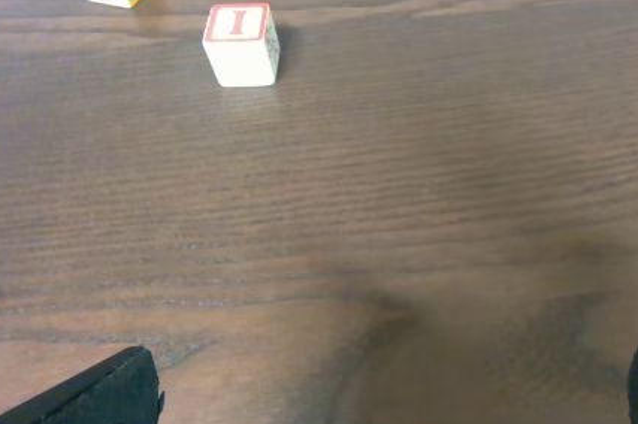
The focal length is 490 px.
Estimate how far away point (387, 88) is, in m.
0.258
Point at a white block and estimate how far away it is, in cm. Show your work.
Pixel: (242, 45)
Endpoints: (240, 3), (240, 85)
Size in pixels = 85 − 3 = 82 px
Physical size ≈ 4.1 cm
Depth = focal length × physical size / size in pixels = 490 × 4.1 / 82 = 24.5 cm
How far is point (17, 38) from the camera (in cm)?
28.2
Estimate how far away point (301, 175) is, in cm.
23.0
